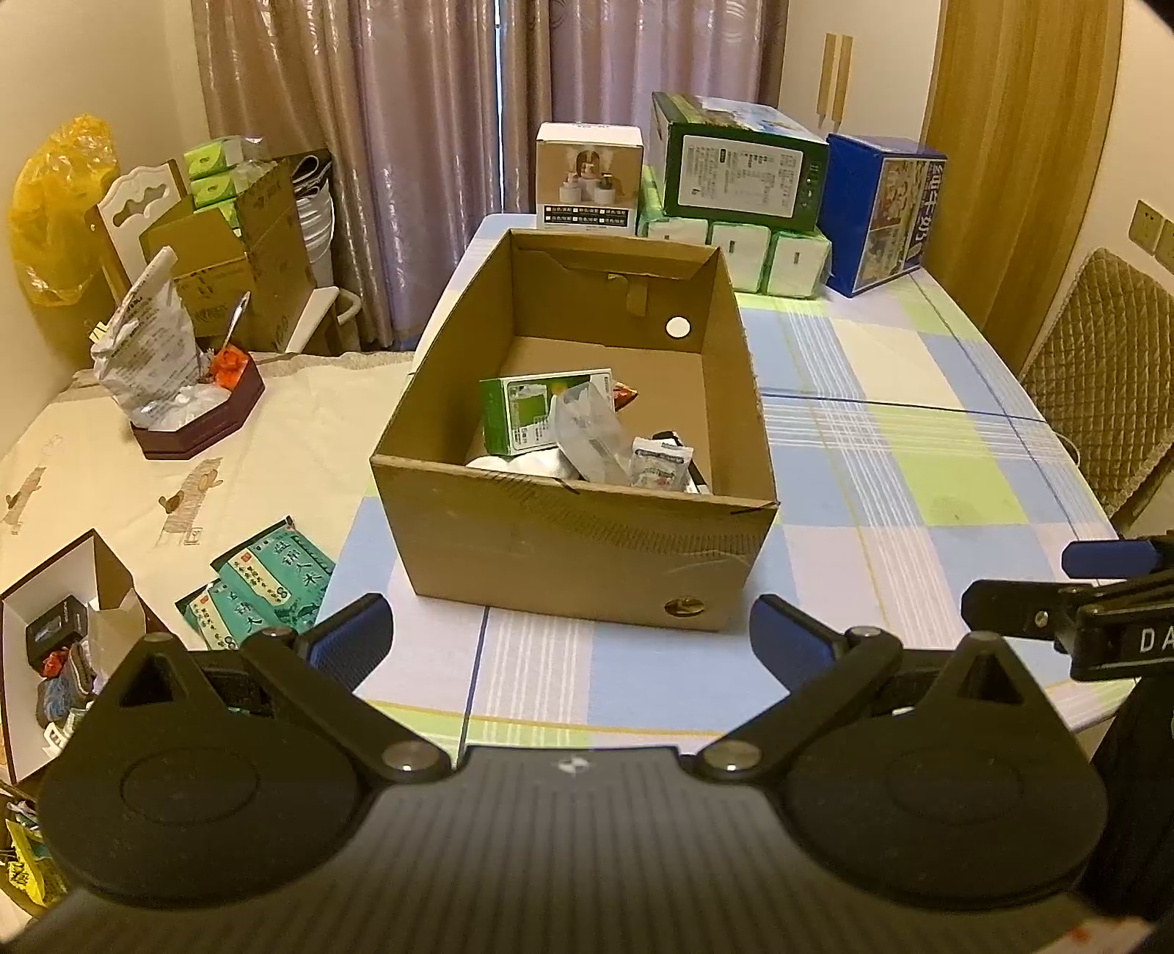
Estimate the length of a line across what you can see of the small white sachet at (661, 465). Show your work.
Physical size ≈ 4.1 cm
Edges: (630, 461), (688, 469)
Size in pixels = √((688 − 630)² + (469 − 461)²) = 59 px
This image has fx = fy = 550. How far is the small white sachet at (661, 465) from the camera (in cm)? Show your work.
Distance = focal length × physical size / size in pixels = 550 × 4.1 / 59 = 38.2 cm
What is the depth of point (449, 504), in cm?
29.1
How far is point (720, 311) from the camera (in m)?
0.48
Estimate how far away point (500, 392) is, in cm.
38.8
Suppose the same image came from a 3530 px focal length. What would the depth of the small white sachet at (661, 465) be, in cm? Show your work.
Distance = focal length × physical size / size in pixels = 3530 × 4.1 / 59 = 245.3 cm
